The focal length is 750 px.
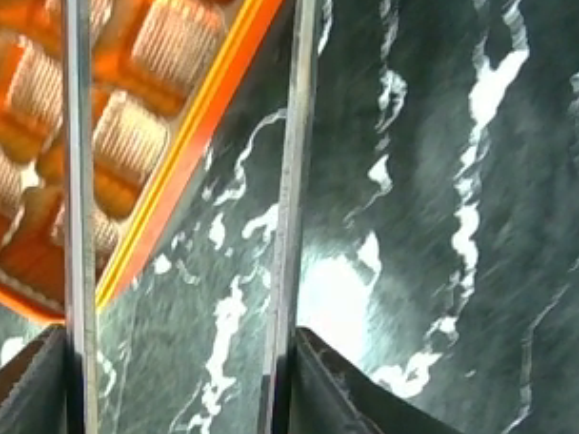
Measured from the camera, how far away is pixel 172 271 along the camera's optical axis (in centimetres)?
33.0

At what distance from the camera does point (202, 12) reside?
0.285m

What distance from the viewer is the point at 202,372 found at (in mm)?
339

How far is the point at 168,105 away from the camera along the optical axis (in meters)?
0.296

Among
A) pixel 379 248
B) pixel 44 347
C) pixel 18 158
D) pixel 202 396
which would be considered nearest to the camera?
pixel 44 347

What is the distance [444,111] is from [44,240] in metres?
0.172

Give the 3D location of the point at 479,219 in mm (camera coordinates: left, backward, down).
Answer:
(-75, -314, 1)

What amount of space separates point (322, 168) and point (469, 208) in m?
0.061

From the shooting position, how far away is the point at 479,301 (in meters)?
0.321

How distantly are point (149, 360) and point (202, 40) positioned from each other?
5.81 inches

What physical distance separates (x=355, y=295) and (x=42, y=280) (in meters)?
0.131

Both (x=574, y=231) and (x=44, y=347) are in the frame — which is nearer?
(x=44, y=347)

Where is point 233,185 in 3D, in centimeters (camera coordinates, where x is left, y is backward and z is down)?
(2.4, -31.9, -1.3)

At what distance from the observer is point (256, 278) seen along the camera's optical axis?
1.073ft

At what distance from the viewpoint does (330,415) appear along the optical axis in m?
0.103

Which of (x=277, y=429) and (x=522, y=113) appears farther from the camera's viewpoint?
(x=522, y=113)

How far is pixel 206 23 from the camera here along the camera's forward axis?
28.6 centimetres

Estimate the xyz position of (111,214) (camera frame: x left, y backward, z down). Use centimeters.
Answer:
(6.8, -28.0, -0.1)

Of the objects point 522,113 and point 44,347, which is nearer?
point 44,347

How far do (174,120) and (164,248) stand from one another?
0.063 m

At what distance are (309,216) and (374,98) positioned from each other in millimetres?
55

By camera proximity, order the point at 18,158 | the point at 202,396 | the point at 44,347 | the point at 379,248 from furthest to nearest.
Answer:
the point at 202,396
the point at 379,248
the point at 18,158
the point at 44,347

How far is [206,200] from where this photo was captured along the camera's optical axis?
1.055 ft
